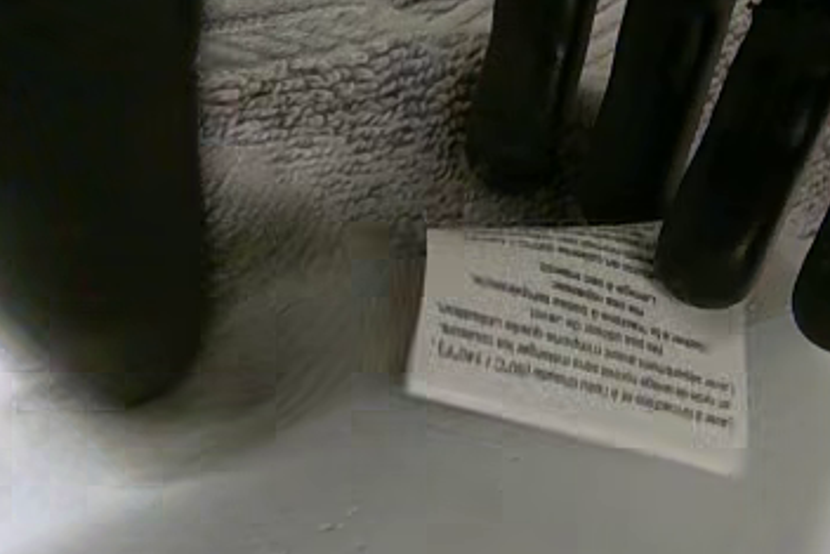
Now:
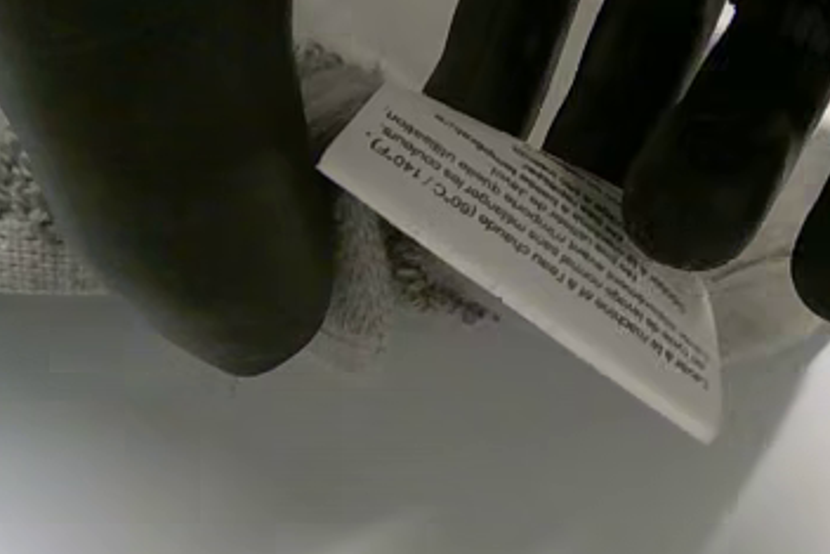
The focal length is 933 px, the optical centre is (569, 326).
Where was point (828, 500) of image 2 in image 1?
out of view
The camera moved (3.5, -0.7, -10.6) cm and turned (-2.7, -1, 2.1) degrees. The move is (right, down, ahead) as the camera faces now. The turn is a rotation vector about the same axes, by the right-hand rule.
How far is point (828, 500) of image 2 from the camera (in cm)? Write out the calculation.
Match in image 1: out of view, so can't triangulate
Estimated depth ≈ 25.8 cm
